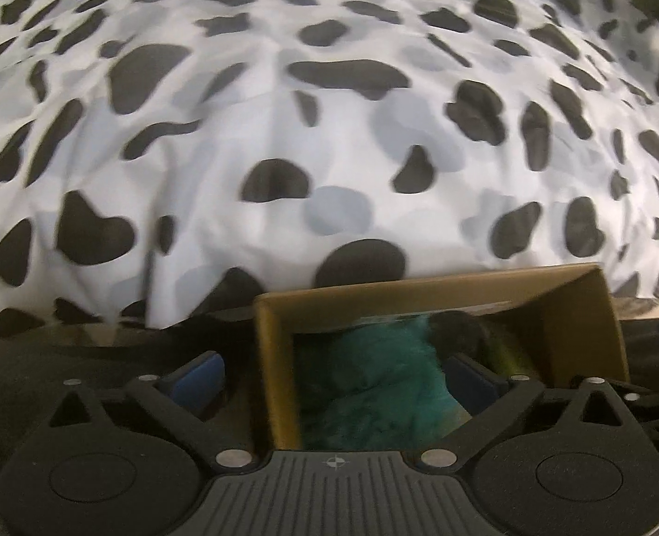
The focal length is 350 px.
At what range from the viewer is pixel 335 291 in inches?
7.48

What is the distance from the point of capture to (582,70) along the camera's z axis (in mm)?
325

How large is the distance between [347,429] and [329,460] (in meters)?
0.150

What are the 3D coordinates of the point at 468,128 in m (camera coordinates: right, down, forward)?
(0.117, -0.119, 0.260)

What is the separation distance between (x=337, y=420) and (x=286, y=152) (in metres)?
0.180

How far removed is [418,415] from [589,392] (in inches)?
6.11

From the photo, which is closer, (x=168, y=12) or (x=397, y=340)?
(x=397, y=340)

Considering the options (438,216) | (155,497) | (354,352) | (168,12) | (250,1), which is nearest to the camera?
(155,497)

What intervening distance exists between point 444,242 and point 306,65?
0.193 meters

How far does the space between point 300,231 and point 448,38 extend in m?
0.290

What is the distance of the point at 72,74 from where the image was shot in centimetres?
24.7

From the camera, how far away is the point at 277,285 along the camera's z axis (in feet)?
0.819

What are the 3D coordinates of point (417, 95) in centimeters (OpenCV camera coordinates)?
(7.4, -14.8, 26.4)

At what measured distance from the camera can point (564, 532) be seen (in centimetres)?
3.3

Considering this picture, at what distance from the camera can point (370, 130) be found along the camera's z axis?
244 mm

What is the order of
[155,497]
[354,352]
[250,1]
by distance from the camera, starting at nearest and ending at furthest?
[155,497], [354,352], [250,1]

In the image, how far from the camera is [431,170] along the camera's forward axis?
24.8 cm

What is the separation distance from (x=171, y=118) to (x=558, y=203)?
340 mm

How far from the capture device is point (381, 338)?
0.231m

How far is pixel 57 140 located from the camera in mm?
213

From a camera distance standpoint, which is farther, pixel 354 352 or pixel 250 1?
pixel 250 1

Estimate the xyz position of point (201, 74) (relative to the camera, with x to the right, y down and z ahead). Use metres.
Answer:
(-0.110, -0.166, 0.251)
